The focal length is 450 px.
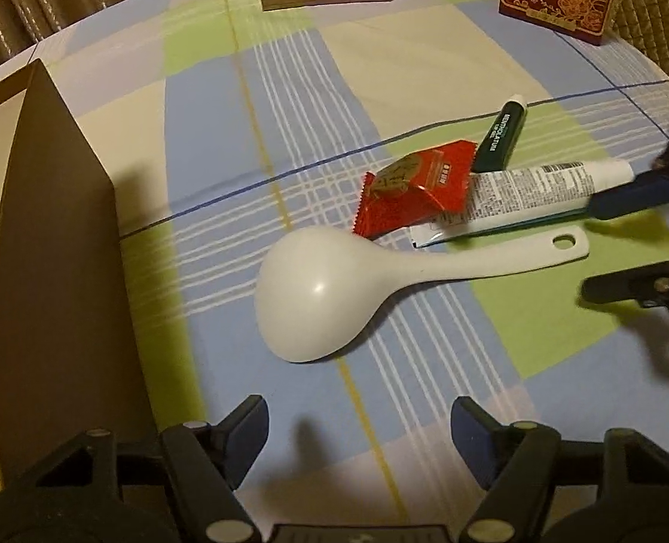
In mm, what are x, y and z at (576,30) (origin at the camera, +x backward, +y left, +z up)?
(-342, -229, 240)

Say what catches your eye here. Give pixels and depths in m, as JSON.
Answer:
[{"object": "checked tabletop", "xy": [428, 64], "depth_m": 0.332}, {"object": "white tube", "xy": [524, 190], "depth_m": 0.233}, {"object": "brown container", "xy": [52, 275], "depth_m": 0.156}, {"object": "red packet", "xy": [415, 187], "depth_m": 0.215}, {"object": "green stick", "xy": [497, 133], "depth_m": 0.271}]

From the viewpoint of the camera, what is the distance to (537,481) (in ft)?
0.225

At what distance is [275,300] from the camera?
212mm

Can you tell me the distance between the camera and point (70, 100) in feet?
1.225

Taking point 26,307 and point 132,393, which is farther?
point 132,393

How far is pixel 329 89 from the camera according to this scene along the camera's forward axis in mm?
323

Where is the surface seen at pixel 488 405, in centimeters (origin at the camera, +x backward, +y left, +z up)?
(-19.1, -7.1, -6.2)

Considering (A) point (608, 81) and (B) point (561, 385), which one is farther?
(A) point (608, 81)

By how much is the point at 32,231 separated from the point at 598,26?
18.29 inches

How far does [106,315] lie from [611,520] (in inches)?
8.61

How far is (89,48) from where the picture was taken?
1.422 ft

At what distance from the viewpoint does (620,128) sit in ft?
0.925

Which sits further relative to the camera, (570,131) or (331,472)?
(570,131)

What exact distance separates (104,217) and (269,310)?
0.428 feet

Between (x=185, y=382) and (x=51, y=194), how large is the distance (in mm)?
115

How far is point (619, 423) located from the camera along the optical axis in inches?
6.92

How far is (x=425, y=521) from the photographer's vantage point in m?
0.168
